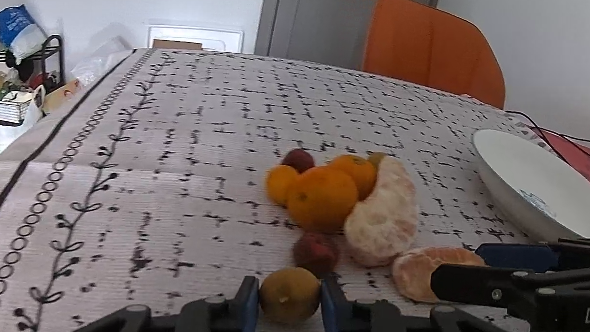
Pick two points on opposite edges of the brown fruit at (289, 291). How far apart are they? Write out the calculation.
Actual size ≈ 2.4 cm
Edge pixels: (287, 324), (291, 266)
Size in pixels = √((291 - 287)² + (324 - 266)²) = 58 px
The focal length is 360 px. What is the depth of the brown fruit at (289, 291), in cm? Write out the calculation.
Depth = focal length · actual size / size in pixels = 360 · 2.4 / 58 = 14.9 cm
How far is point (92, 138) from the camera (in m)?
0.254
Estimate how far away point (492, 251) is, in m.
0.198
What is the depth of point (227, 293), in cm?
16.9
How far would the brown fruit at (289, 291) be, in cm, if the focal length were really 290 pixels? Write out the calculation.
Depth = focal length · actual size / size in pixels = 290 · 2.4 / 58 = 12.0 cm
